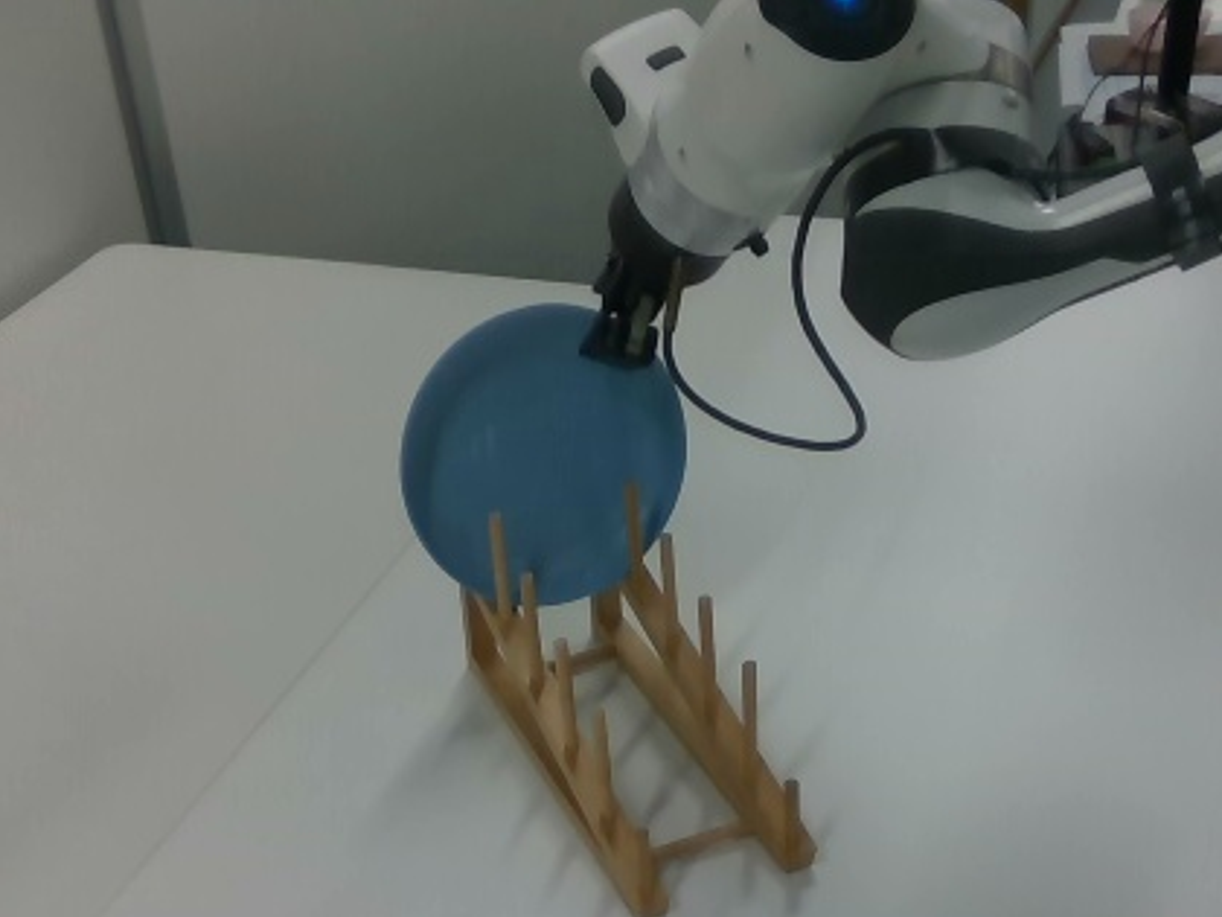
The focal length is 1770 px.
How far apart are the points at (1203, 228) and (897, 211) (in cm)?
13.9
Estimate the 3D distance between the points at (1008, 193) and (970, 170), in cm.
2.1
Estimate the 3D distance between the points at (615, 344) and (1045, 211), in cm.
28.0
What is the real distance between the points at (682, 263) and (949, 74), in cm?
19.1
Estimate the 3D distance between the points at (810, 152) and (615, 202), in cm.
16.7
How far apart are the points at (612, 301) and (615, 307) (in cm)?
0.5
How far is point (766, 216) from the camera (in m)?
0.92
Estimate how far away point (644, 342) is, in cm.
102.8
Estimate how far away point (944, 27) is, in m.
0.83
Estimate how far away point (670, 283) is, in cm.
100.5
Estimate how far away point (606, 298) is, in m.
1.06
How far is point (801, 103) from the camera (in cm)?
81.7
